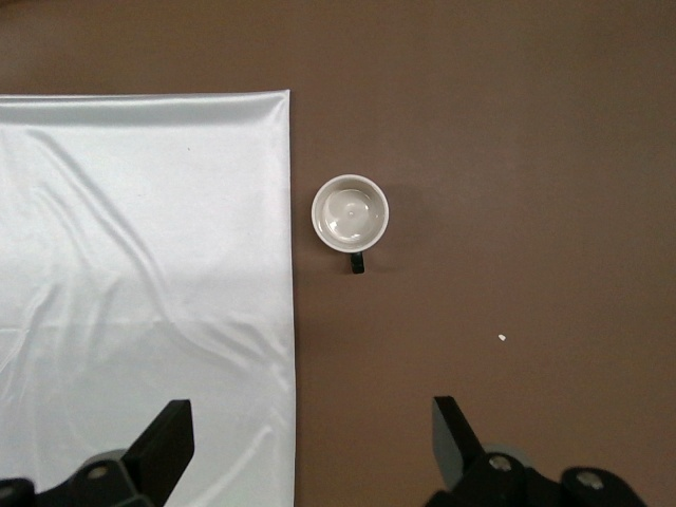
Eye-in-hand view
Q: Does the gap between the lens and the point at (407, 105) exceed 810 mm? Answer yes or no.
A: no
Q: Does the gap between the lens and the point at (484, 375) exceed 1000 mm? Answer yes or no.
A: no
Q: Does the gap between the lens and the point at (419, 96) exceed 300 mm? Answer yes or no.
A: yes
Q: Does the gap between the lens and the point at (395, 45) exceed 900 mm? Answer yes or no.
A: no
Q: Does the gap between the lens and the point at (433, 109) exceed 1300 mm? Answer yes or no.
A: no
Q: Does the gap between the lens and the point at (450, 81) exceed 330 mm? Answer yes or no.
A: yes
